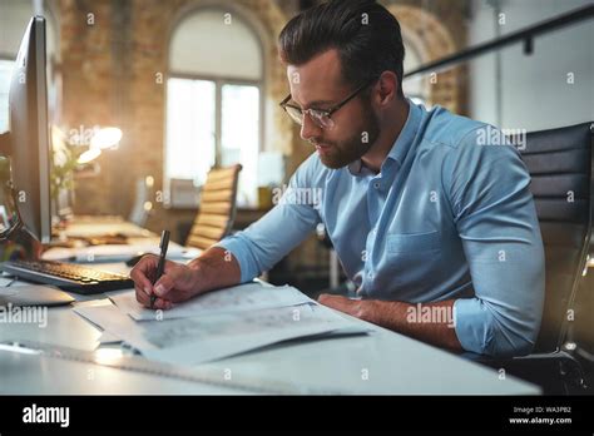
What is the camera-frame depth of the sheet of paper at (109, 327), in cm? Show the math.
Edges: (81, 304), (154, 348)
Real size across the line of sight ≈ 12.8 cm
Size in pixels = √((154 − 81)² + (348 − 304)²) = 85 px
Focal length ≈ 550 px
Depth = focal length × real size / size in pixels = 550 × 12.8 / 85 = 82.8 cm
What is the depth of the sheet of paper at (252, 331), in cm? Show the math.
Edges: (139, 351), (362, 325)
Real size across the line of sight ≈ 30.7 cm
Size in pixels = √((362 − 139)² + (351 − 325)²) = 225 px
Depth = focal length × real size / size in pixels = 550 × 30.7 / 225 = 75.0 cm
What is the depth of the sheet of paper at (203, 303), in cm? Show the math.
Edges: (118, 307), (304, 293)
Real size across the line of sight ≈ 32.5 cm
Size in pixels = √((304 − 118)² + (307 − 293)²) = 187 px
Depth = focal length × real size / size in pixels = 550 × 32.5 / 187 = 95.6 cm
